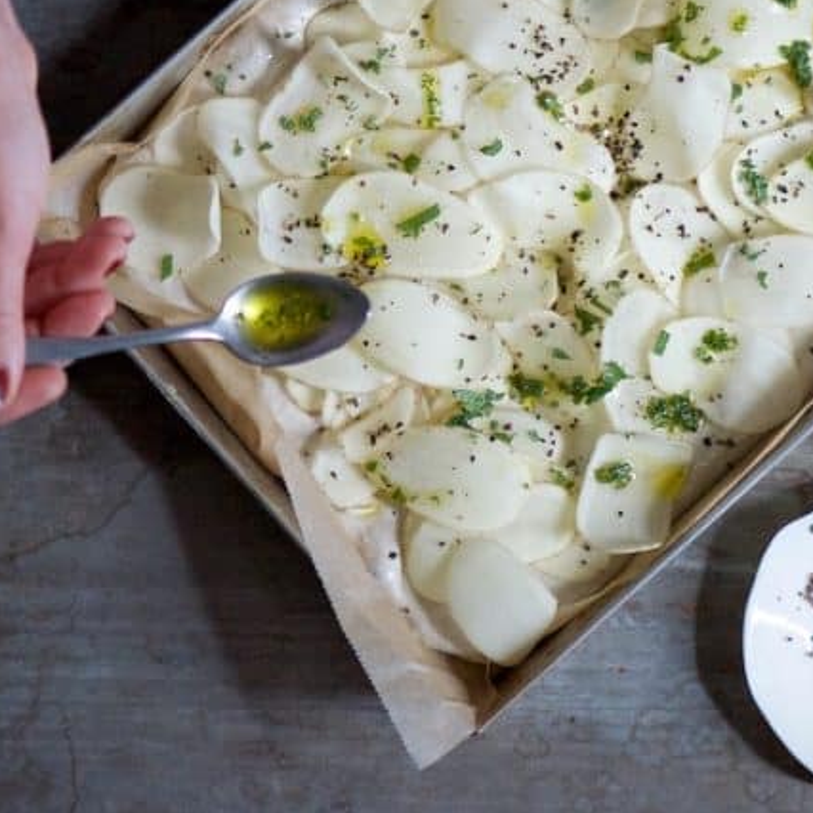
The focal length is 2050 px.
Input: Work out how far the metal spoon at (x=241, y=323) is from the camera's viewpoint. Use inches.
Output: 30.6 in
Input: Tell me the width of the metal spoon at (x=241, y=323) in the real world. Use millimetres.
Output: 27 mm
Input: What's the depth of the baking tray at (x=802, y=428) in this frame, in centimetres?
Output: 80.1 cm
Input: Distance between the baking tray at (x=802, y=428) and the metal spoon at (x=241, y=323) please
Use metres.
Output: 0.221 m
